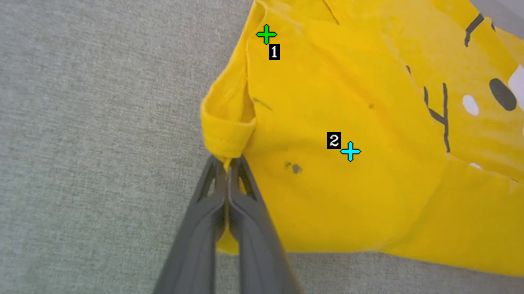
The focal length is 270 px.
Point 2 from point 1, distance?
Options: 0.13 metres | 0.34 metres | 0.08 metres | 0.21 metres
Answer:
0.08 metres
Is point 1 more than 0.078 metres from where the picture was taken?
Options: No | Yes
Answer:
Yes
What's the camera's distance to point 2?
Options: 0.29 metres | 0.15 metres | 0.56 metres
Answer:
0.15 metres
